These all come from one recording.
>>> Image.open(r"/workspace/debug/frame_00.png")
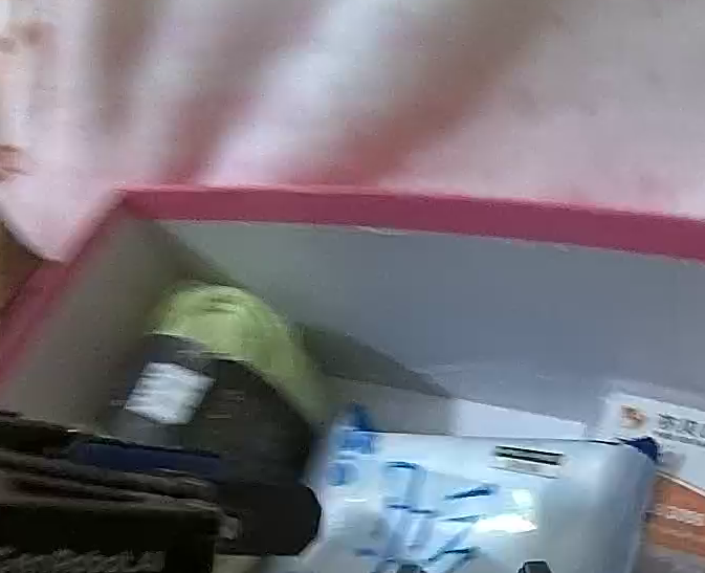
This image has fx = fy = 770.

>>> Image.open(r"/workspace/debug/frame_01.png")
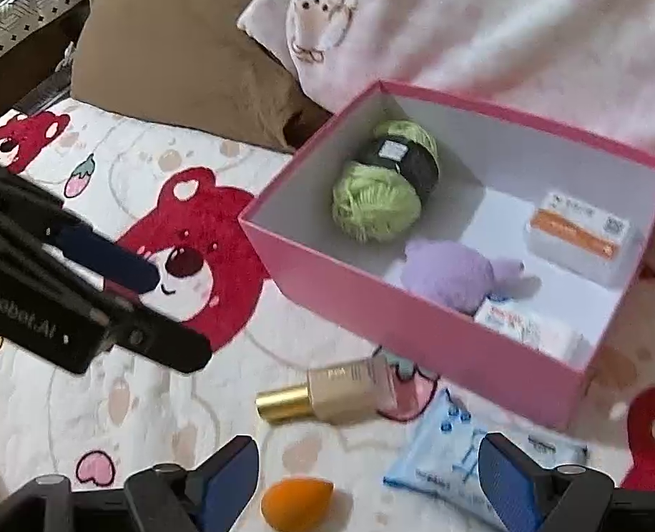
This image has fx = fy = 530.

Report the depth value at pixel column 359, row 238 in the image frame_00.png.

It's 0.246 m away.

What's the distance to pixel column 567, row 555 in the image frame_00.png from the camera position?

0.196 m, roughly.

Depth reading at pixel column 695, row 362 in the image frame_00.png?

0.216 m, roughly.

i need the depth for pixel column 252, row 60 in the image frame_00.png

It's about 0.264 m away.

